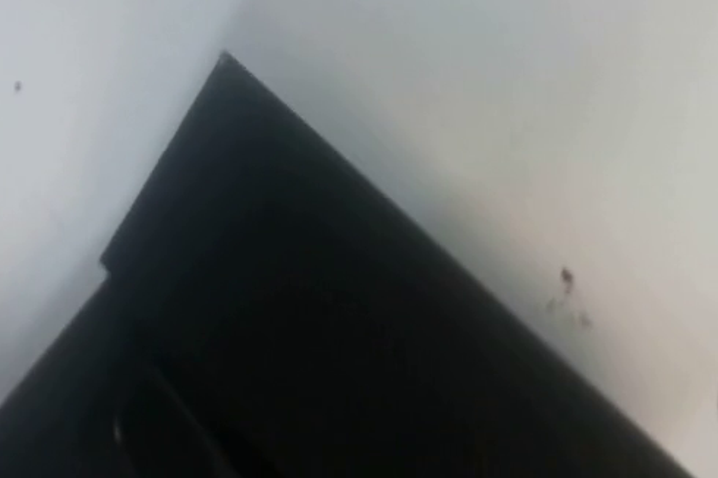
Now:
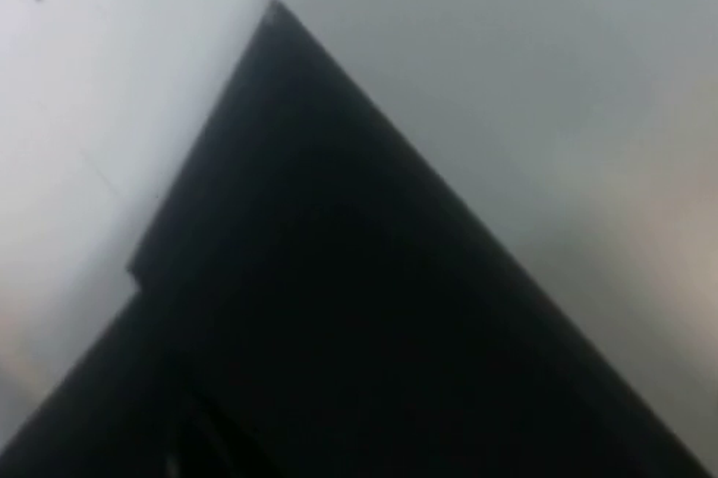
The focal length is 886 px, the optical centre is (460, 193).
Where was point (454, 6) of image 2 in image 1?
[339, 97]
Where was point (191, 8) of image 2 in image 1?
[129, 101]
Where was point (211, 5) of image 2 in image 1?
[147, 99]
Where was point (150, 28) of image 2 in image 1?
[95, 116]
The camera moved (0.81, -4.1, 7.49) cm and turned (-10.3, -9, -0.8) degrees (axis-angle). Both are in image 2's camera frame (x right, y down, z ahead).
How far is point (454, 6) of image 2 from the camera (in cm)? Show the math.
In image 1: (339, 97)
Lens distortion: small
Without the rotation = (339, 97) rotated by (10.3, 9, 0.8) degrees = (480, -69)
Parallax in y = -69 - 6 = -75 px
Pixels from centre = -69 - 193 = -262 px
Depth = (focal length · move down - pixels from centre · move ahead) / parallax = (886 · (-4.1) - (-262) · 7.49) / (-75) = (-3632.6 - (-1962.38)) / (-75) = -1670.22 / (-75) = 22.3 cm
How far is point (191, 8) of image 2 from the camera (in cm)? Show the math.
In image 1: (129, 101)
Lens distortion: small
Without the rotation = (129, 101) rotated by (10.3, 9, 0.8) degrees = (274, -61)
Parallax in x = 274 - 191 = 83 px
Pixels from centre = 274 - 460 = -186 px
Depth = (focal length · move right - pixels from centre · move ahead) / parallax = (886 · 0.81 - (-186) · 7.49) / 83 = (717.66 - (-1393.14)) / 83 = 2110.8 / 83 = 25.4 cm
